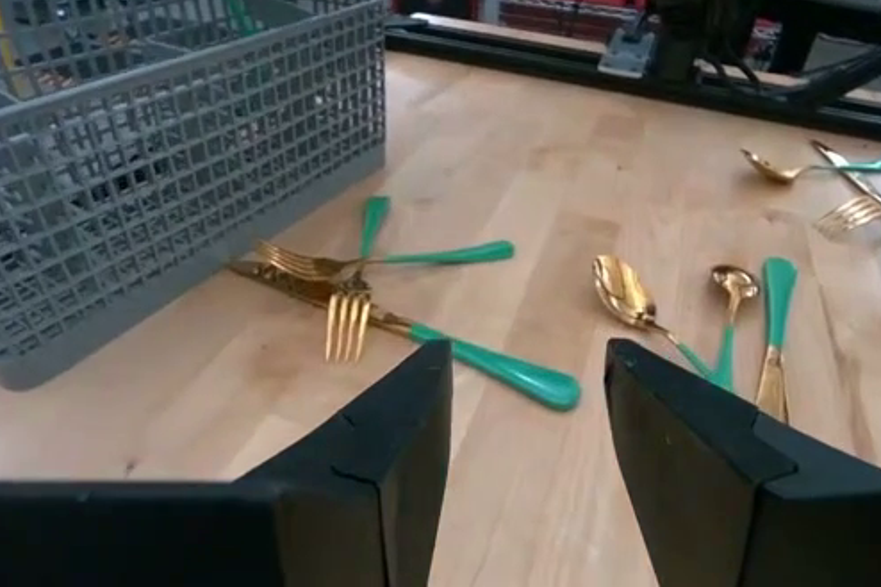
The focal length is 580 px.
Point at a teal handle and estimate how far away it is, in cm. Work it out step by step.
Location: (543, 382)
Edge pixels: (411, 332), (578, 398)
Apparent span = sqrt((578 - 411)**2 + (398 - 332)**2) = 180 px
True span ~ 9.9 cm
Depth = focal length * true span / apparent span = 580 * 9.9 / 180 = 31.9 cm
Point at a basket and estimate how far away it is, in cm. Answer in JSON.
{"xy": [131, 152], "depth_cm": 28.7}
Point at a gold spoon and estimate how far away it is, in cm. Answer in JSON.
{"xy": [780, 175], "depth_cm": 50.1}
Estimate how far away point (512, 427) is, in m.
0.28
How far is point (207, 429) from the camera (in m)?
0.27
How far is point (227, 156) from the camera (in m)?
0.34
